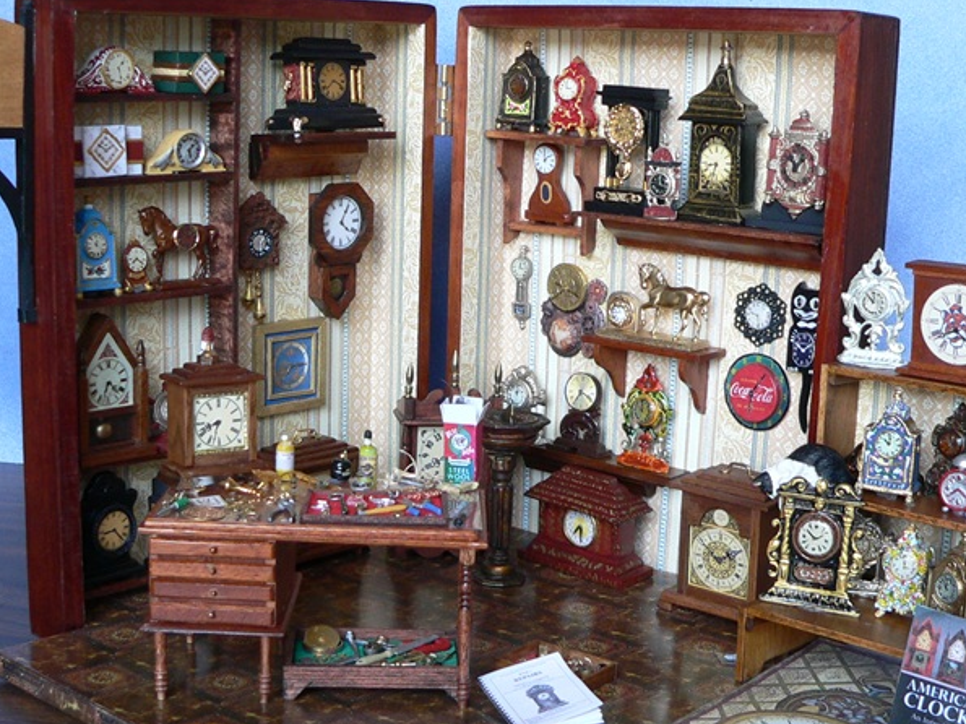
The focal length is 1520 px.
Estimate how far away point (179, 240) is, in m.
0.612
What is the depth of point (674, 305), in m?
0.645
